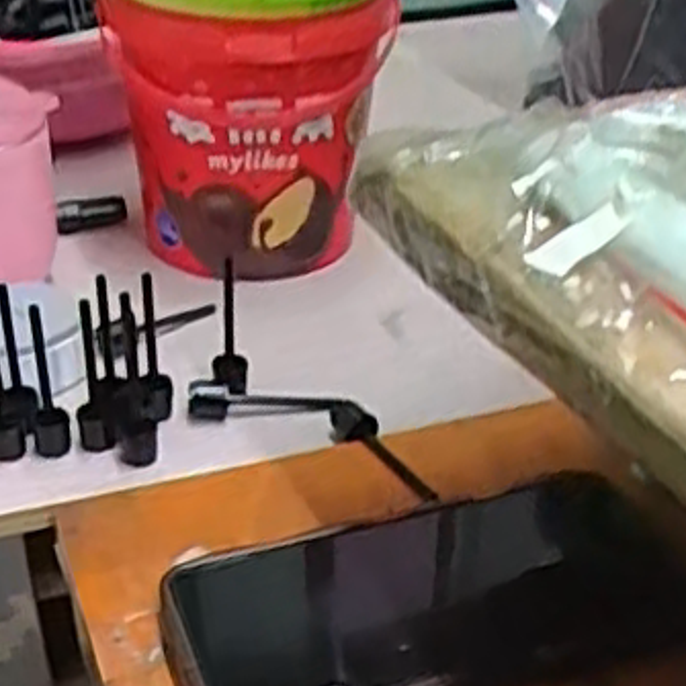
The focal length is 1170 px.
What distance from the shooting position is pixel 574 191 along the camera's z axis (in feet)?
1.01

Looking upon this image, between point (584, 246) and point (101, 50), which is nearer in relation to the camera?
point (584, 246)

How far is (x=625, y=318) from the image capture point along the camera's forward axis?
10.83 inches

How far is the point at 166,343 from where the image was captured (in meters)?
0.52

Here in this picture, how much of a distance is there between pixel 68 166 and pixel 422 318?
0.26 meters

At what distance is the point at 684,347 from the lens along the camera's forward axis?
0.26 meters

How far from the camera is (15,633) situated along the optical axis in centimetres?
129.2

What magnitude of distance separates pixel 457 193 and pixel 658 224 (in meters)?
0.06

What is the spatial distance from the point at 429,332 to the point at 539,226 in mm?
237

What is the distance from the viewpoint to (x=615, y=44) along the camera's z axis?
19.37 inches

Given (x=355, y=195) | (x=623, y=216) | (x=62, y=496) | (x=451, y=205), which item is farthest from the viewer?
(x=62, y=496)

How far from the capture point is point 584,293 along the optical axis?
285mm

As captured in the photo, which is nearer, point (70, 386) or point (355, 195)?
point (355, 195)

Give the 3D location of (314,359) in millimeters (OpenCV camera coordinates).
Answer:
(-13, 8, 521)

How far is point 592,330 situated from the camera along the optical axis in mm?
275

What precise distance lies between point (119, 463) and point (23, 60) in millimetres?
281

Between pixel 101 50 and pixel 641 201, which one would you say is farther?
pixel 101 50

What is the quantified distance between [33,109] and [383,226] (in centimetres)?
22.9

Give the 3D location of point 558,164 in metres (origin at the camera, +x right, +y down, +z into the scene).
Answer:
(0.056, -0.046, 0.317)

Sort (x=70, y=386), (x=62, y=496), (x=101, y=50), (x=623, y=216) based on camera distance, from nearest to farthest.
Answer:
(x=623, y=216) < (x=62, y=496) < (x=70, y=386) < (x=101, y=50)

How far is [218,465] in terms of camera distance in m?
0.45

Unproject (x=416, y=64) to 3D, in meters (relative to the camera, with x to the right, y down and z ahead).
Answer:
(0.050, -0.193, 0.851)
